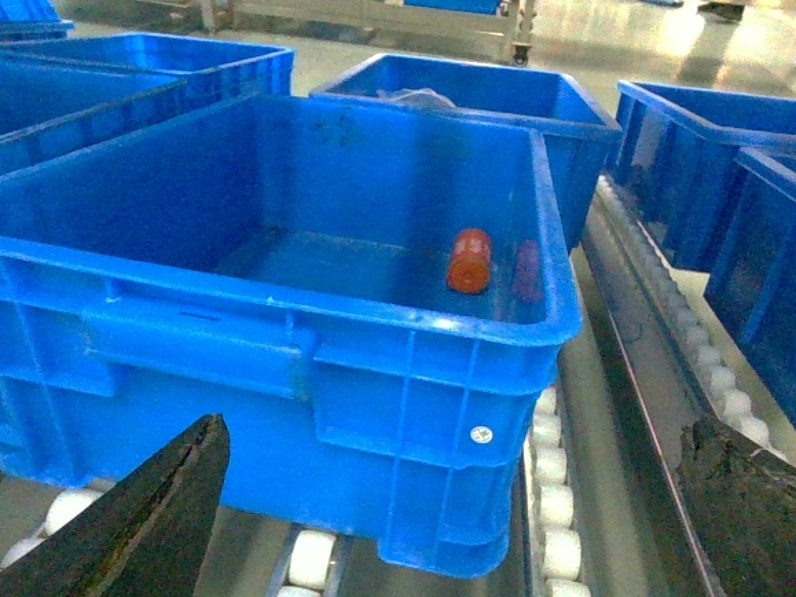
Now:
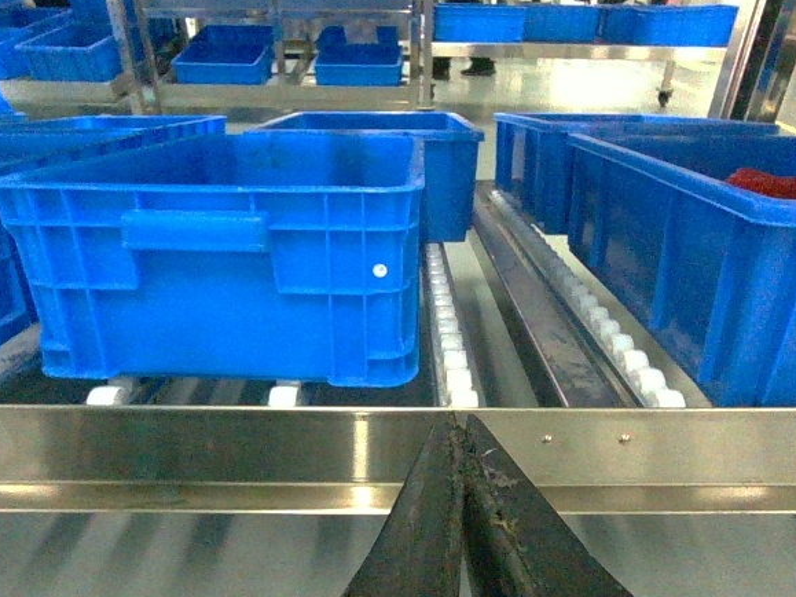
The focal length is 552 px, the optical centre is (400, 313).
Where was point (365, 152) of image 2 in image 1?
[461, 140]
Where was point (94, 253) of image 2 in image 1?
[53, 338]
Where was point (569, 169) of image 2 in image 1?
[728, 192]
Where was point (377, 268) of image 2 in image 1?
[478, 432]
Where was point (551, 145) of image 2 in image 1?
[710, 157]
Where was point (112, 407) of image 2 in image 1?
hidden
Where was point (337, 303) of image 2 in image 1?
[407, 467]
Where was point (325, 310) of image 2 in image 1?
[386, 469]
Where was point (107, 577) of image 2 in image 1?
out of view
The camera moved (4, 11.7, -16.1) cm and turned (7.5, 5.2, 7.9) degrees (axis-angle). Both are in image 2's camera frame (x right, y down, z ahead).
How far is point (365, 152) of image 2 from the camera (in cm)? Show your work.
In image 1: (461, 140)
Lens distortion: small
Corrected for the turn = (461, 140) rotated by (-7.5, -5.2, -7.9) degrees = (391, 214)
Disparity in y = 214 - 152 = 62 px
Pixels from centre = 214 - 313 = -99 px
Depth = (focal length · move down - pixels from centre · move ahead) / disparity = (552 · 11.7 - (-99) · (-16.1)) / 62 = (6458.4 - 1593.9) / 62 = 4864.5 / 62 = 78.5 cm
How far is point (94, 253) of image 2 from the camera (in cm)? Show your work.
In image 1: (53, 338)
Lens distortion: small
Corrected for the turn = (53, 338) rotated by (-7.5, -5.2, -7.9) degrees = (-17, 471)
Disparity in y = 471 - 253 = 218 px
Pixels from centre = 471 - 313 = 158 px
Depth = (focal length · move down - pixels from centre · move ahead) / disparity = (552 · 11.7 - 158 · (-16.1)) / 218 = (6458.4 - (-2543.8)) / 218 = 9002.2 / 218 = 41.3 cm
